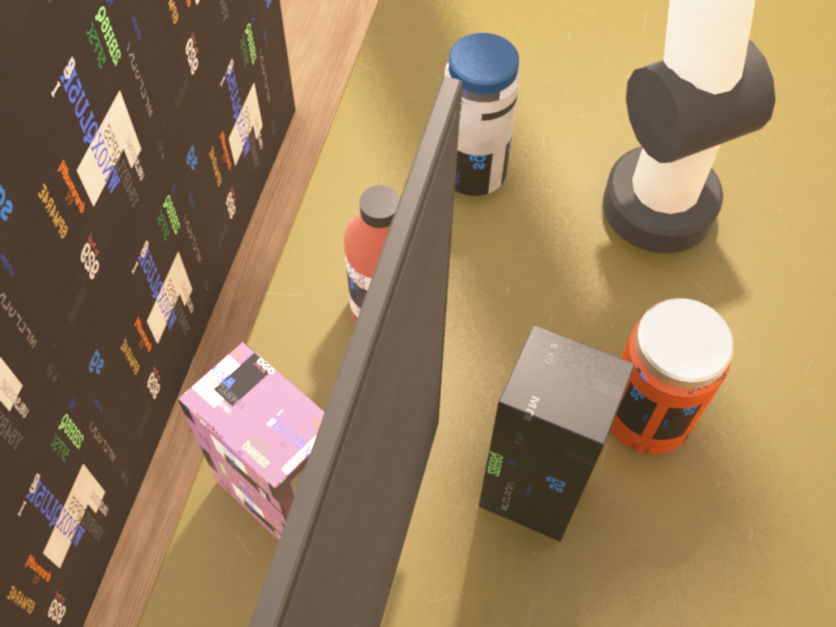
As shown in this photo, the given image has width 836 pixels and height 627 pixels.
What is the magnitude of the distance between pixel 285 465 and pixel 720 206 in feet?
1.555

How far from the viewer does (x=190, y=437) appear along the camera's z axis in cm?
171.4

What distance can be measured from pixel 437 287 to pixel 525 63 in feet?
1.921

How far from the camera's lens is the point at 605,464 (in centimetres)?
78.9

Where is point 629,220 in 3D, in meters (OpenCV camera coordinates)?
(0.185, -0.081, 0.869)

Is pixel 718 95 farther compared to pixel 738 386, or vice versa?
pixel 738 386

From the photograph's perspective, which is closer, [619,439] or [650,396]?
[650,396]

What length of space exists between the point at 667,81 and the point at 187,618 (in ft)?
1.756

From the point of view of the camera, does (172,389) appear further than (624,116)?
Yes

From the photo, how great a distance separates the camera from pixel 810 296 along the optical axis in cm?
86.9

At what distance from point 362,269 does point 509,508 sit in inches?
8.35

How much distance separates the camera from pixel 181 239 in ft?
5.256

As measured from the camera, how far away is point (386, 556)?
0.551 metres

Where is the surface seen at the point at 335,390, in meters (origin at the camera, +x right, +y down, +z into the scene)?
(-0.027, 0.025, 0.326)

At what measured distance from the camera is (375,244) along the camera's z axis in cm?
74.1

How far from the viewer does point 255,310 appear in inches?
72.46

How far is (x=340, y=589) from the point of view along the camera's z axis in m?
0.401
